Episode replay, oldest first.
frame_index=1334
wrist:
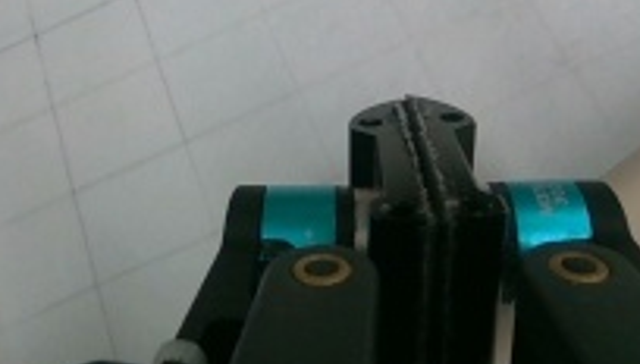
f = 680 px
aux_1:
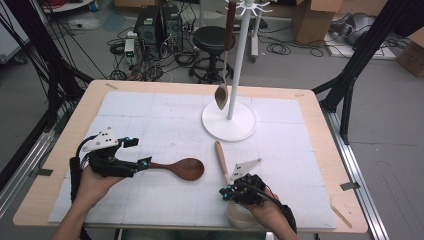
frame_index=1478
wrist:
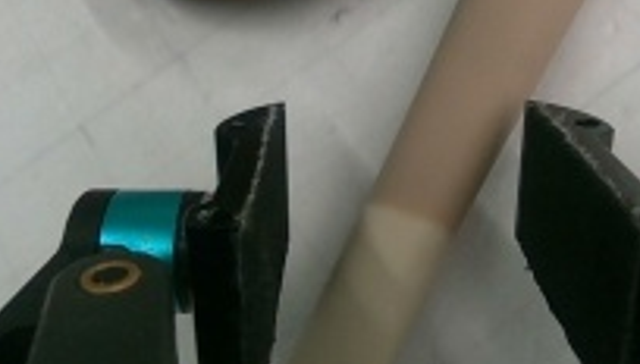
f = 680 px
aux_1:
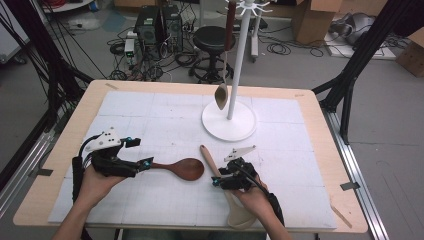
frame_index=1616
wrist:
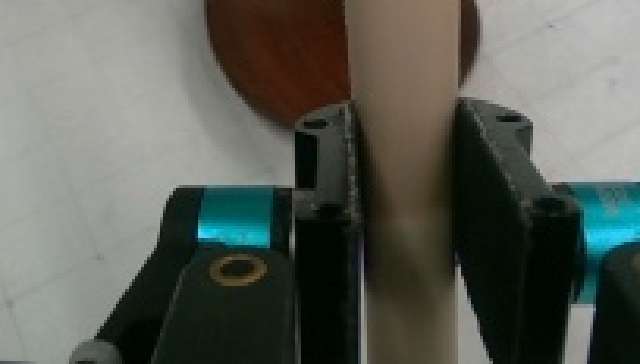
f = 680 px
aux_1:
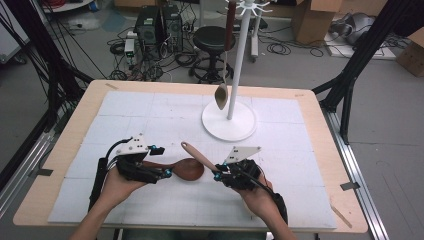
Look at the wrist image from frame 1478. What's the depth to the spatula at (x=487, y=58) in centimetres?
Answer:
9.4 centimeters
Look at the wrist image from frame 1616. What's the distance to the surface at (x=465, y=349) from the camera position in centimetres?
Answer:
15.9 centimeters
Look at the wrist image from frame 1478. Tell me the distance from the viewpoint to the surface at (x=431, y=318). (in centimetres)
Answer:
11.0 centimeters
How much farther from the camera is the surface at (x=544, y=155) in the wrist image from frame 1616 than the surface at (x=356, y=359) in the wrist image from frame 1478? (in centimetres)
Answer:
9.2 centimeters
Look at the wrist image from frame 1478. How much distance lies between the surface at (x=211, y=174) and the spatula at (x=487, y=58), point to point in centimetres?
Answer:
5.7 centimeters
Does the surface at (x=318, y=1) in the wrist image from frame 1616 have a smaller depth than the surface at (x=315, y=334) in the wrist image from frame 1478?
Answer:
nope
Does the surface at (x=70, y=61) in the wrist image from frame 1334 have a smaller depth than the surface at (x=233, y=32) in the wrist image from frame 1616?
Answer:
yep
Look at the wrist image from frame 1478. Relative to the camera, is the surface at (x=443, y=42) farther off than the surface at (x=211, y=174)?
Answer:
nope
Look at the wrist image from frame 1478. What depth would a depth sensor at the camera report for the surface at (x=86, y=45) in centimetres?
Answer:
14.4 centimeters
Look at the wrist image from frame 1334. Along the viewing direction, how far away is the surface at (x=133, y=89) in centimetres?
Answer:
13.9 centimeters
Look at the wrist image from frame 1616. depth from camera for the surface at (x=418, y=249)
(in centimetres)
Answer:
9.2 centimeters
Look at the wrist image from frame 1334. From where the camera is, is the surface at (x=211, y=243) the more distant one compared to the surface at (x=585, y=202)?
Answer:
yep
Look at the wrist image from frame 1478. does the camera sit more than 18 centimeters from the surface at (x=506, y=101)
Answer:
nope
